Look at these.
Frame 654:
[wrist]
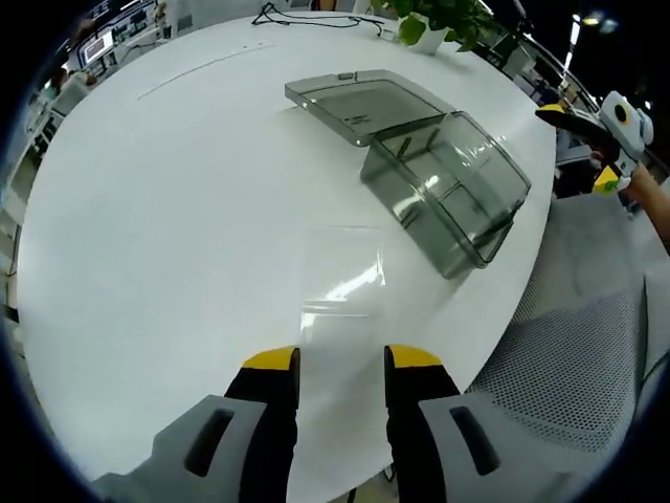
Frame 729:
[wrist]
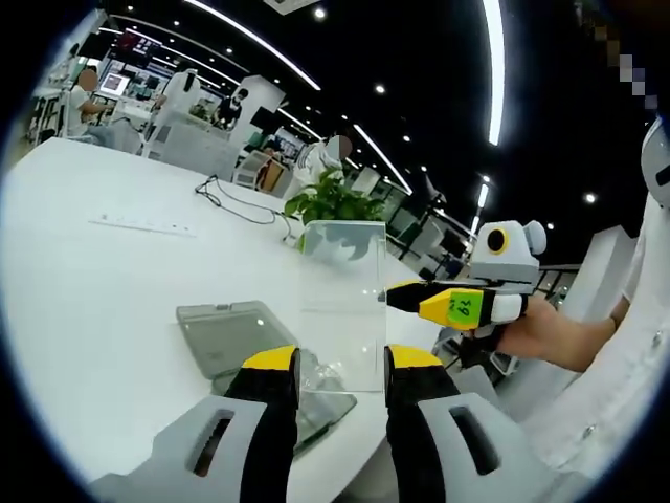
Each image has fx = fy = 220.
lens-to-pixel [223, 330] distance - 266 mm.
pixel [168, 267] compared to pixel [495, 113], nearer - Pixel [168, 267].
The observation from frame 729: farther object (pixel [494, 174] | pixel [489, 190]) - Pixel [489, 190].
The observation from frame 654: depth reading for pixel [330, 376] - 120 mm.
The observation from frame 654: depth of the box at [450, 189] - 195 mm.
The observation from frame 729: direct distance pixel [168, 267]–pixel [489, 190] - 4971 mm.
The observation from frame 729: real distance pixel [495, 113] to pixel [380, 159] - 3833 mm.
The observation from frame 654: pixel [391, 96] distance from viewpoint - 204 mm.
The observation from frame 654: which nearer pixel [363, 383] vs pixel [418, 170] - Pixel [363, 383].
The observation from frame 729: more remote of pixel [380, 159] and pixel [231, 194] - Pixel [380, 159].
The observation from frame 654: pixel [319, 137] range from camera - 188 mm.
